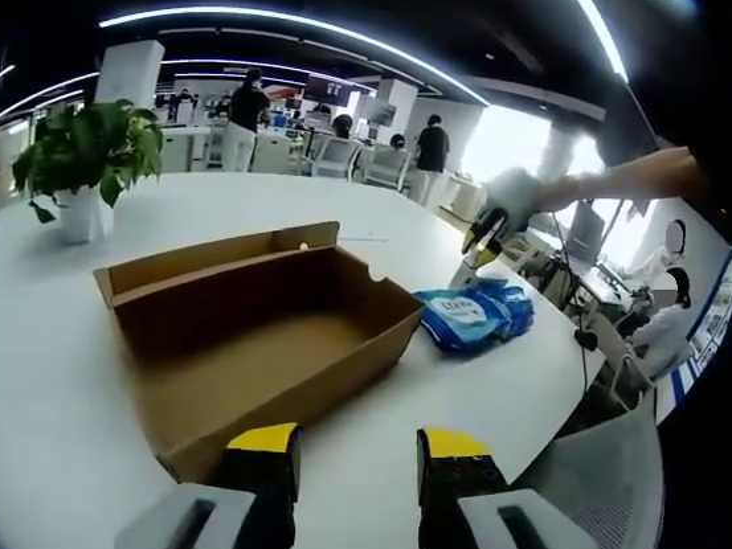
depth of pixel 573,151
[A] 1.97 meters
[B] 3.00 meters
[B]
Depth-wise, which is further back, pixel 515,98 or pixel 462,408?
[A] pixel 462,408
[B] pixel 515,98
[B]
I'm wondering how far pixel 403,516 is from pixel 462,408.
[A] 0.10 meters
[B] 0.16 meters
[B]
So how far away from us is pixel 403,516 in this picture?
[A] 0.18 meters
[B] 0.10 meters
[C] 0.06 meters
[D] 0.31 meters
[A]
